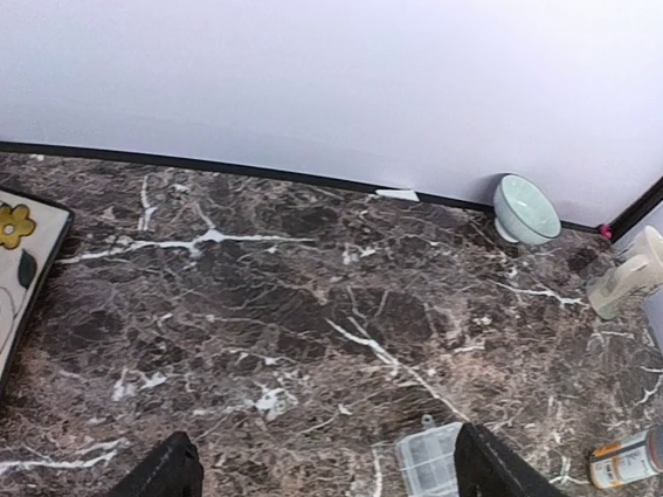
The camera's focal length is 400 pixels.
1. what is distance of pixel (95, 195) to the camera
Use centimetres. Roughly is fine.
About 34 cm from the camera.
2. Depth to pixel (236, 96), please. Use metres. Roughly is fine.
Maybe 0.38 m.
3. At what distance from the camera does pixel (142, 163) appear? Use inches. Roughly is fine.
Roughly 15 in from the viewpoint.
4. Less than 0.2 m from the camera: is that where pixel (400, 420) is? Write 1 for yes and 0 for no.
0
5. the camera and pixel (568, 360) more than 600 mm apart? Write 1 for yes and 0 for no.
0
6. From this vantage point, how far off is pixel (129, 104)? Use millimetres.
Looks like 363 mm.
